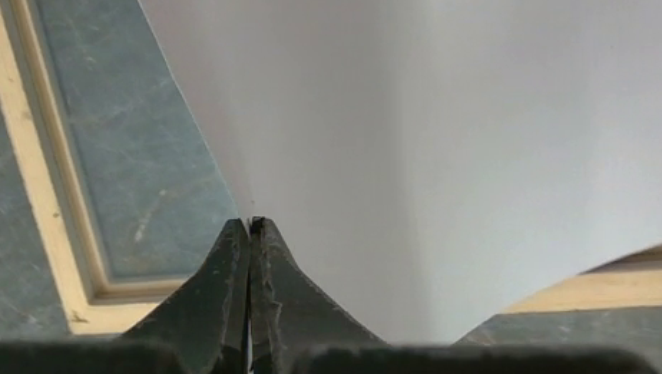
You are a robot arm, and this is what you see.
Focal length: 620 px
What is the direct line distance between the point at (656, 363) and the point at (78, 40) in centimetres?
roughly 28.4 cm
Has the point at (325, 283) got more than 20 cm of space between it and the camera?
yes
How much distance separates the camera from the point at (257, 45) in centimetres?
Maybe 25.3 cm.
